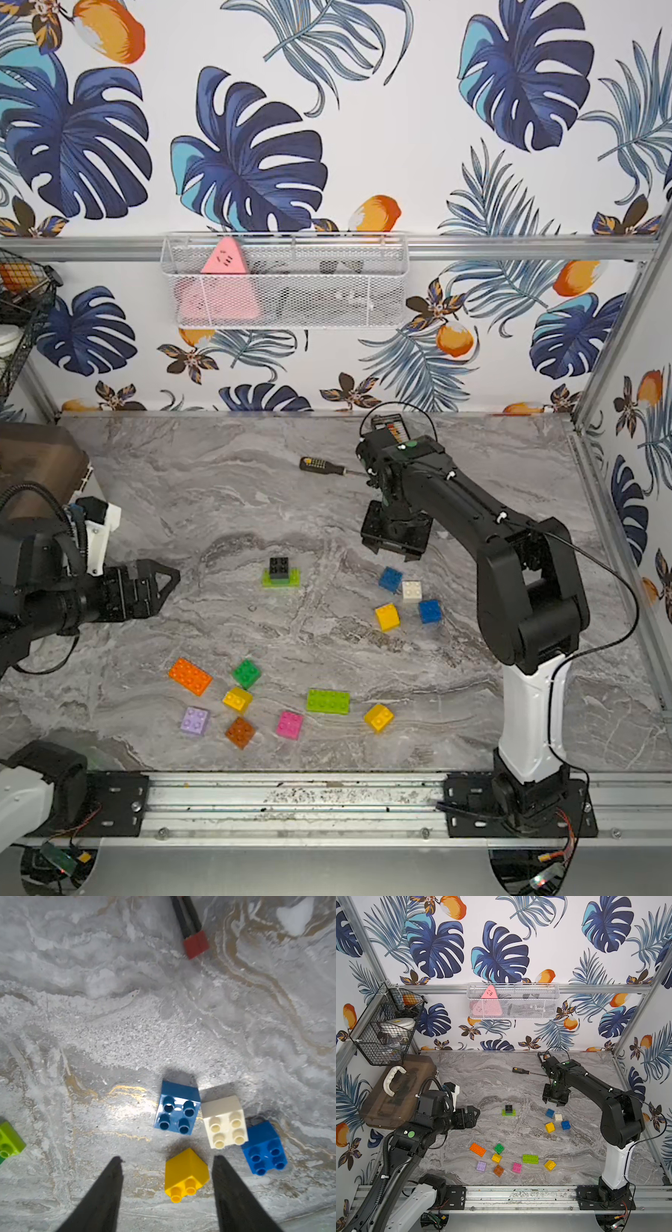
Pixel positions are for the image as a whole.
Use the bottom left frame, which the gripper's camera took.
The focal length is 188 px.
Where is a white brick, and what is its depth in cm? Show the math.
Position in the image: (225, 1121)
Edge pixels: (205, 1128), (245, 1118)
Size in the image = √((245 − 205)² + (1128 − 1118)²) = 41 px
Physical size ≈ 3.2 cm
Depth = focal length × physical size ÷ size in the image = 188 × 3.2 ÷ 41 = 14.7 cm
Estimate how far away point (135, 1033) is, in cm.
14.6
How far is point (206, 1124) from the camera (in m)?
0.15
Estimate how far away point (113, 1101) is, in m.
0.17
